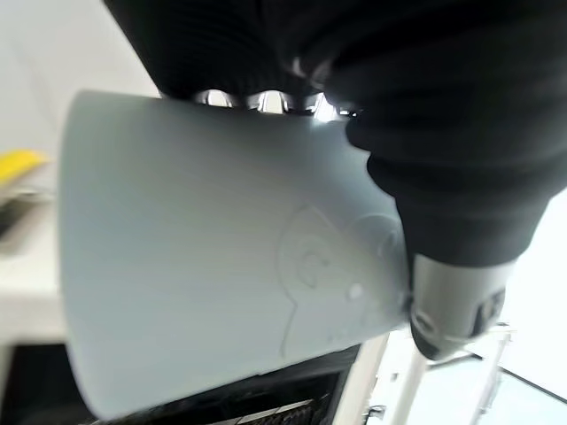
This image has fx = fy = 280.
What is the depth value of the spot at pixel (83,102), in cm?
Close to 6.5 cm.
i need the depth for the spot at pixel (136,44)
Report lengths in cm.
Close to 6.5 cm.
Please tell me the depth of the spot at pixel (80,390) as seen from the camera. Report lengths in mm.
291 mm.
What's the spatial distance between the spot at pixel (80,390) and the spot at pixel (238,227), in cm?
Close to 34.8 cm.
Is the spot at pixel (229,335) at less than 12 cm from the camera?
Yes.
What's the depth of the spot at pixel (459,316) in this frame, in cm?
It's about 8.0 cm away.
